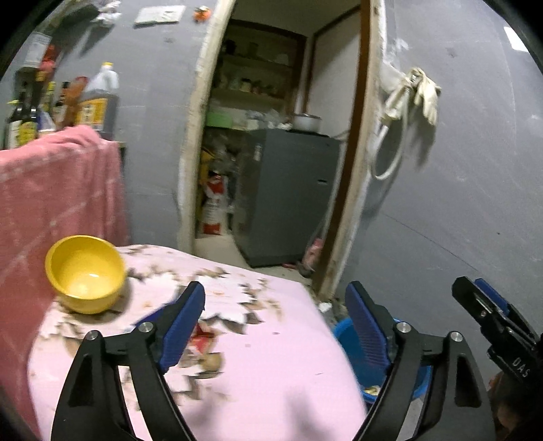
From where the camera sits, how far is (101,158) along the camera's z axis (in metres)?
0.340

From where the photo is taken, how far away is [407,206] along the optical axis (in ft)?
2.417

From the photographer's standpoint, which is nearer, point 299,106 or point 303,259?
point 303,259

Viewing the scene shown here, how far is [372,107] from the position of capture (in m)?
0.728

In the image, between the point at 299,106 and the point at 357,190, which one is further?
the point at 299,106

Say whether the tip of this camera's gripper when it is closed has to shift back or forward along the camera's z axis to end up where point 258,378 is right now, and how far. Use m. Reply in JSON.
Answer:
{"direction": "forward", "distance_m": 0.083}

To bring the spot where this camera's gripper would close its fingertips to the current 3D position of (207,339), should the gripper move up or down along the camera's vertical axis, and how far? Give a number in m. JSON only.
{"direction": "down", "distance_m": 0.114}

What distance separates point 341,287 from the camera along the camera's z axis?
1081mm

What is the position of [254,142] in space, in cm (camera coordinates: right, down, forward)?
(-10.8, -51.0, 115.9)

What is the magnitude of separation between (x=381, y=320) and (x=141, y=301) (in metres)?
0.330

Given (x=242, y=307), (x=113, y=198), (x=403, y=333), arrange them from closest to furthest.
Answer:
(x=403, y=333)
(x=242, y=307)
(x=113, y=198)

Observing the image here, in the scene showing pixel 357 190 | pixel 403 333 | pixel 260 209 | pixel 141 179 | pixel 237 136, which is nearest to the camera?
pixel 403 333

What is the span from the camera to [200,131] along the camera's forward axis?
24.29 inches

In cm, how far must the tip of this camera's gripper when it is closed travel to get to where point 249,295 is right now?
22.9

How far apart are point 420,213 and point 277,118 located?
1.635 metres

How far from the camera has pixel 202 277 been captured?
34.1 centimetres

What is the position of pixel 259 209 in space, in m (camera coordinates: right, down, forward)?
(-0.073, -0.108, 1.148)

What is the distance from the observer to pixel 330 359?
25.9cm

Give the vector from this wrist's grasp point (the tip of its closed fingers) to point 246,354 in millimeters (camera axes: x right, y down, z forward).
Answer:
(-36, 138, 118)

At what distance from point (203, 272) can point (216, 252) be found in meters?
1.108

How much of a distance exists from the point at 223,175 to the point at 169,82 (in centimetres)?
111.7

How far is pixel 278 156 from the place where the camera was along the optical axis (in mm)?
1065

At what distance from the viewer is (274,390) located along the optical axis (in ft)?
0.652

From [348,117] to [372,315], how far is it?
4.417 ft

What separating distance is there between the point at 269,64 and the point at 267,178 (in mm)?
1383

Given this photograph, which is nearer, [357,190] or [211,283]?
[211,283]

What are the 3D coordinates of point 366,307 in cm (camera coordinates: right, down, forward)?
(4.3, 3.6, 8.3)
